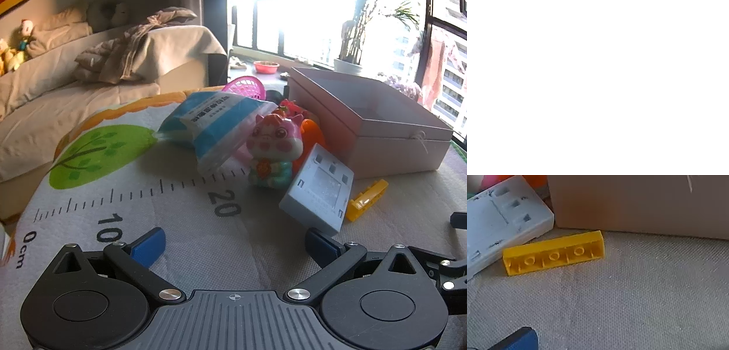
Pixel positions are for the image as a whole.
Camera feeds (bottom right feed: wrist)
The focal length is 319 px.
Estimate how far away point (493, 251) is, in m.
0.180
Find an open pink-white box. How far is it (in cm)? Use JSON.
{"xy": [696, 190], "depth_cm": 19.0}
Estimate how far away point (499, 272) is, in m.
0.187
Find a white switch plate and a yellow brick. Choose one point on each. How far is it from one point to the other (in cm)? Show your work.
White switch plate: pixel (492, 224), depth ~ 18.8 cm
Yellow brick: pixel (554, 251), depth ~ 18.6 cm
Difference in the image plane ~ 4.7 cm
Depth difference = 18.8 - 18.6 = 0.2 cm
Distance = sqrt(difference in the image plane**2 + depth difference**2) = sqrt(4.7**2 + 0.2**2) = 4.7 cm
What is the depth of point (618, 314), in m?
0.166
